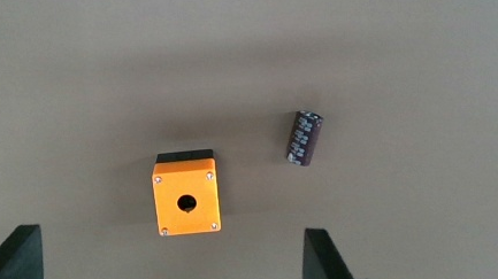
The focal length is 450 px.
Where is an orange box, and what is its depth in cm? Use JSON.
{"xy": [184, 176], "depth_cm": 50.1}
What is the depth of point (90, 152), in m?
0.559
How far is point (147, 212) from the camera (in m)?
0.580
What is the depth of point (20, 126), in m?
0.549
